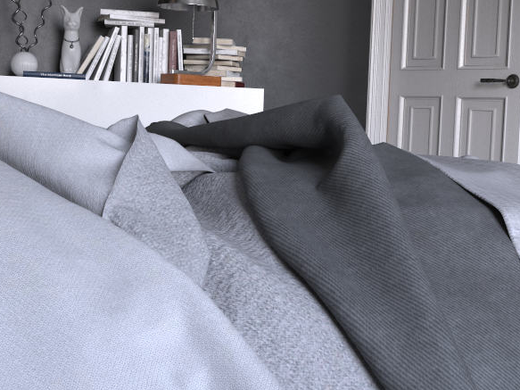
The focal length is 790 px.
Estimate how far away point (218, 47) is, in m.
4.516
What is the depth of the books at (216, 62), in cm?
451.3
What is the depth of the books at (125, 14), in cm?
434.8
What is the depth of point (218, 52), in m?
4.497
